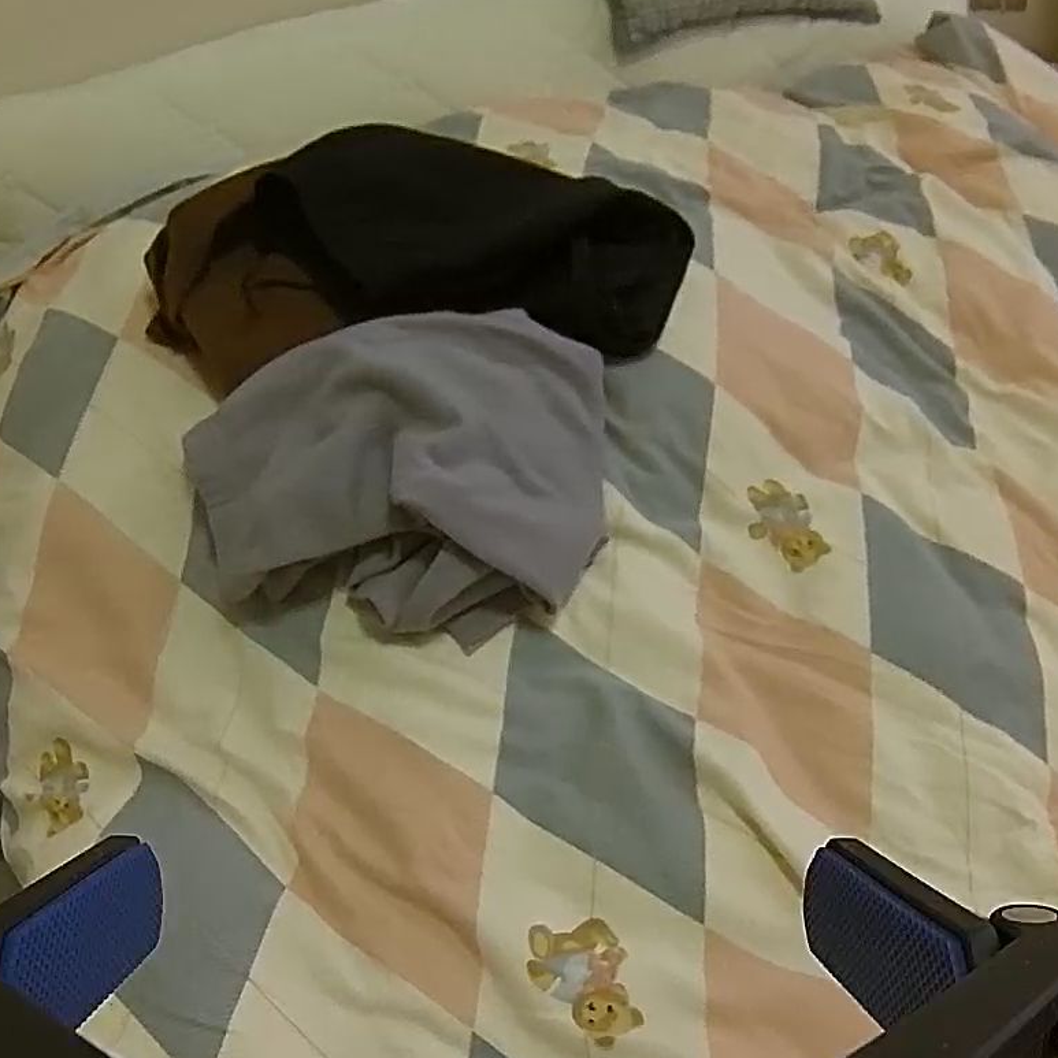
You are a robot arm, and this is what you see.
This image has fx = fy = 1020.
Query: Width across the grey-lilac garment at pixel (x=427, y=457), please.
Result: About 10.8 in across.
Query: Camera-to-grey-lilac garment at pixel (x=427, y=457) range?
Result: 23.9 in, roughly.
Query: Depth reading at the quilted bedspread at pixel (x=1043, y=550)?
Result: Depth: 25.7 in.
